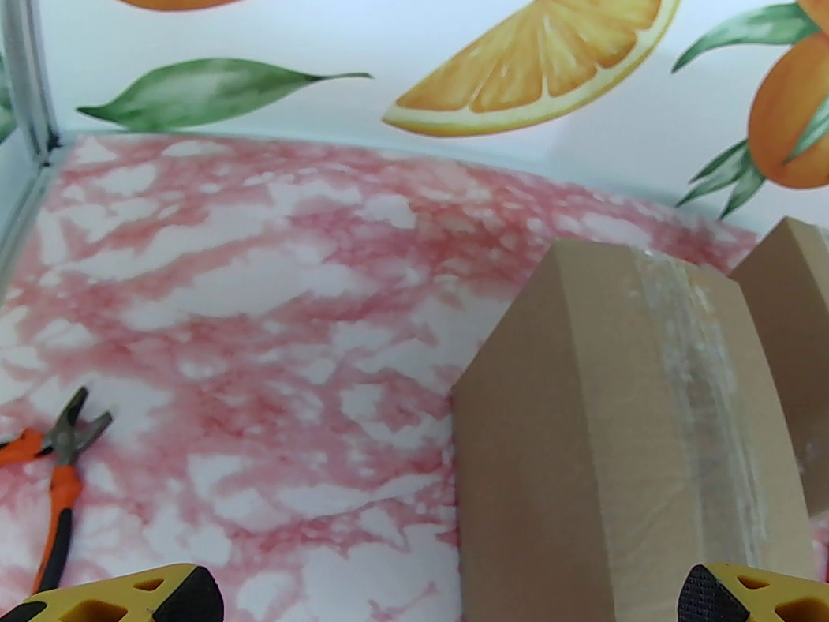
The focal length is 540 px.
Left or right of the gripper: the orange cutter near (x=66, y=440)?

left

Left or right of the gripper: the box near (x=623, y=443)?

right

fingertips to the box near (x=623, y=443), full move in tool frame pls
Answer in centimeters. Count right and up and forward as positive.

7.8, -4.3, 9.4

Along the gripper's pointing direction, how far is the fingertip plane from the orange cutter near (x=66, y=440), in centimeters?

15.8

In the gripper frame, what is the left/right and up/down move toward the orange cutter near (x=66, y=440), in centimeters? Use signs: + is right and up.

-23.2, -9.5

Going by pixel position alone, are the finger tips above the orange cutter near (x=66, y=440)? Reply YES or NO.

NO.

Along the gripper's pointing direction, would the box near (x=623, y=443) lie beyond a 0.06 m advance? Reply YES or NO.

YES.

